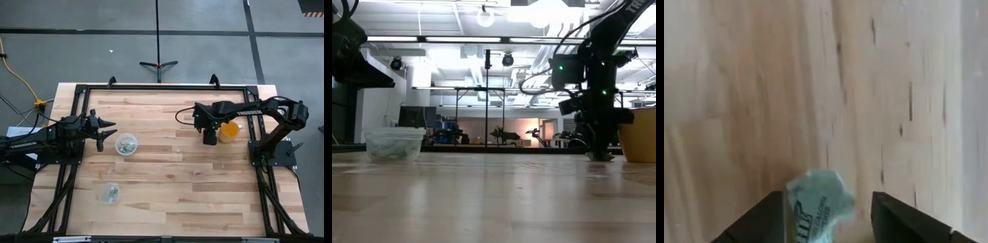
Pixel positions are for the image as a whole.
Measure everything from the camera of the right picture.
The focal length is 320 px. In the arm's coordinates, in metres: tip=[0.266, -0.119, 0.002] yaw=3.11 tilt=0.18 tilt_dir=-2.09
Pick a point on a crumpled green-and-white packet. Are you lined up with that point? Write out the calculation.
Crumpled green-and-white packet: at (812, 228)
Spot straight below the gripper: (829, 194)
Error right in the image ≈ -0.006 m
Error up in the image ≈ -0.012 m
Image right, in the arm's axes = (cos(yaw), sin(yaw)) = (cos(3.11), sin(3.11)) = (-1.000, 0.032)
Image up, in the arm's axes = (-sin(yaw), cos(yaw)) = (-0.032, -1.000)
Move = error right × image right + error up × image up = -0.006 × (-1.000, 0.032) + (-0.012) × (-0.032, -1.000) = (0.006, 0.012) m
New position = tip + move = (0.266, -0.119) + (0.006, 0.012) = (0.272, -0.107) m
Length of the move = √(0.006² + 0.012²) = 0.013 m
Lined up (within 0.02 m)? 0.013 < 0.02, so yes
